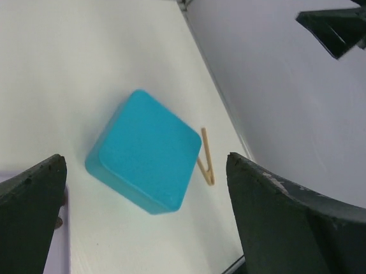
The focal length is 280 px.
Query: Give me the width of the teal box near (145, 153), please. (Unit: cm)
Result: 18.9 cm
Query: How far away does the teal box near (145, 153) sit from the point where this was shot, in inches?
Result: 19.7 in
